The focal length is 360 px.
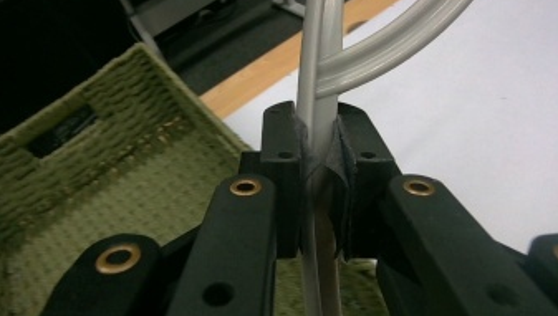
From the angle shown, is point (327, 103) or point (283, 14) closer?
point (327, 103)

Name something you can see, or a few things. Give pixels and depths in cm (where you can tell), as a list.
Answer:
- basket (62,197): 43.0 cm
- hanger (318,48)

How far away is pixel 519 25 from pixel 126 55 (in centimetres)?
47.2

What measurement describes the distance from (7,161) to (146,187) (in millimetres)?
140

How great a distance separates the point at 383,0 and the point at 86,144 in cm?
48.0

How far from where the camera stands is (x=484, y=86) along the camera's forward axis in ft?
1.27

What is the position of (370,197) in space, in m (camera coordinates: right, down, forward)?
(0.021, 0.009, 0.082)

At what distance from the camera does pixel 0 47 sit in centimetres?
144.2

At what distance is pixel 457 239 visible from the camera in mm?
61

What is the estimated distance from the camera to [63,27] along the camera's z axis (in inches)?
56.03

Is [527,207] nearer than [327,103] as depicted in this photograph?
No

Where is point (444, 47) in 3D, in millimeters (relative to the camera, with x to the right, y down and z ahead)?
(210, -141, 445)

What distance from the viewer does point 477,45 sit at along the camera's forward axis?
43.0cm

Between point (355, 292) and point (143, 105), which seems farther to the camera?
point (143, 105)

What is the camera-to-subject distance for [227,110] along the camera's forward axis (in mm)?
489

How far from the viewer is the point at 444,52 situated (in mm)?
439

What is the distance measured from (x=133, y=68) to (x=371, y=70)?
0.38 m

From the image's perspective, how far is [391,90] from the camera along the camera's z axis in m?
0.42
